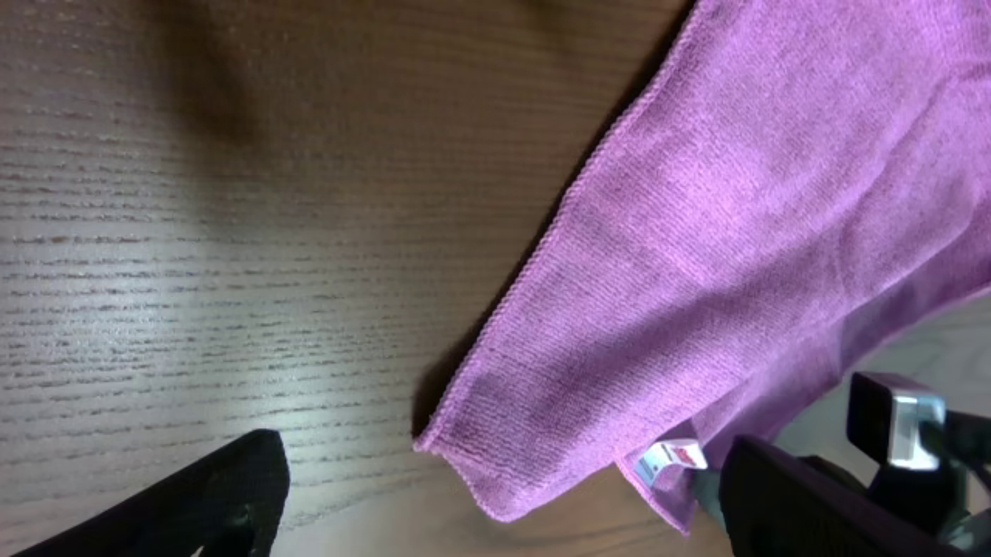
Projected onto the approach axis, the distance from the fingertips to the cloth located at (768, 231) comes to 14.6 centimeters.
The TCP must translate sideways to align with the cloth, by 12.4 centimeters right.
The axial distance from the jaws to the tag is 12.6 centimeters.
